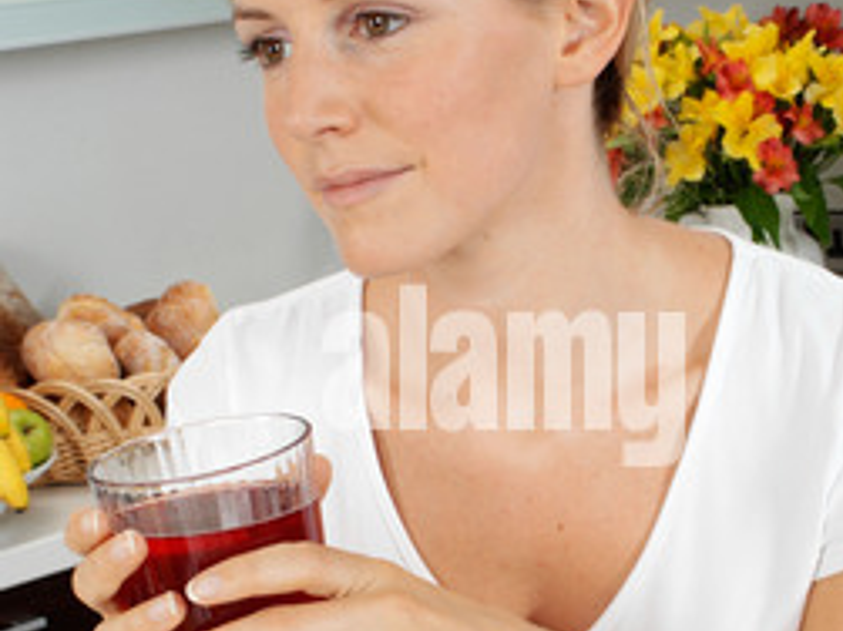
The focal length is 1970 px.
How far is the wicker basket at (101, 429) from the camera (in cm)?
260.0
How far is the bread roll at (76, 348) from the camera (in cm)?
269.1
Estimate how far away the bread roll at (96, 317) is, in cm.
279.5
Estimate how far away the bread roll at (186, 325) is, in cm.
289.5
